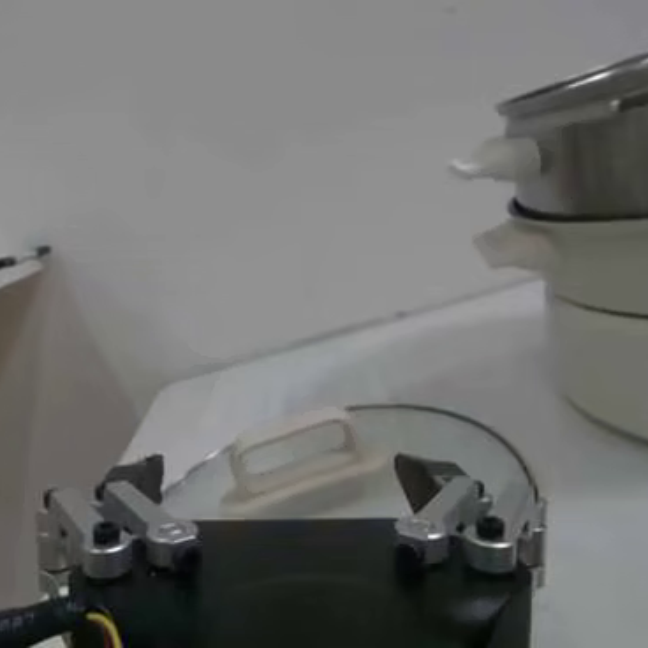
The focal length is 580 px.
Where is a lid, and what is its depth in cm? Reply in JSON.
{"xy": [317, 467], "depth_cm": 39.3}
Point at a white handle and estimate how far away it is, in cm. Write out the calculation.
Location: (504, 159)
Opposite edges: (458, 159), (541, 159)
Size in the image = 541 − 458 = 83 px
Actual size ≈ 5.0 cm
Distance = focal length × actual size ÷ size in the image = 580 × 5.0 ÷ 83 = 34.9 cm
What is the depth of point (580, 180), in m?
0.32
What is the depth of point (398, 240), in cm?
70.2
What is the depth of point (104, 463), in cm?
81.8
